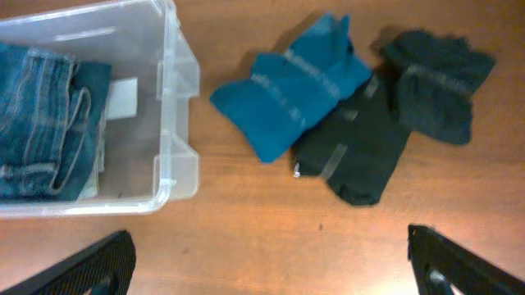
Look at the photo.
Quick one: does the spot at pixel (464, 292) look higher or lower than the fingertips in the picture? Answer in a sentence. The spot at pixel (464, 292) is lower in the picture.
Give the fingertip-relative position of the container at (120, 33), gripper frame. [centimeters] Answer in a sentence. In gripper coordinates, the offset from the fingertips to the container at (120, 33) is 21 cm to the left, 6 cm up and 36 cm forward.
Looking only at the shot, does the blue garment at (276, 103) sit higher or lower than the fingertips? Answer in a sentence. The blue garment at (276, 103) is higher in the shot.
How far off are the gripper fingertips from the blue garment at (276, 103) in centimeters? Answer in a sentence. The gap between the jaw tips and the blue garment at (276, 103) is about 28 cm.
